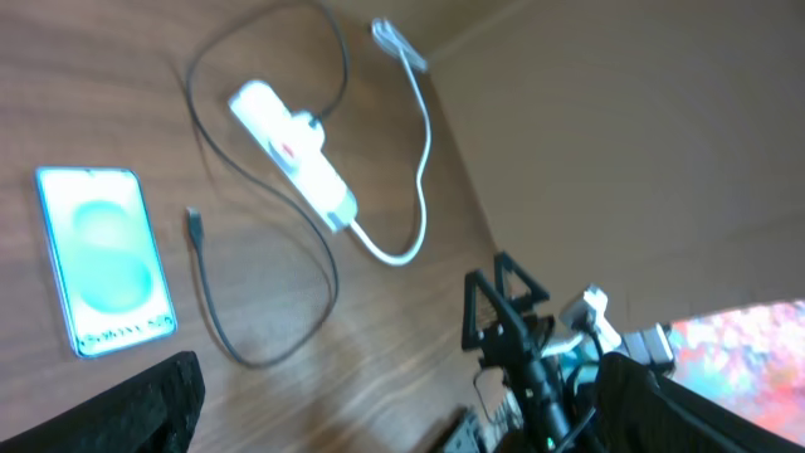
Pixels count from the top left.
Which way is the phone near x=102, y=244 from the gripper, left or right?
left
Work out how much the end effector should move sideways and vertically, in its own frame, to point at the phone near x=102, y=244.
left 0.235 meters, down 0.079 meters
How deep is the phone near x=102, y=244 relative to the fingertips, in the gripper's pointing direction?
0.207 meters
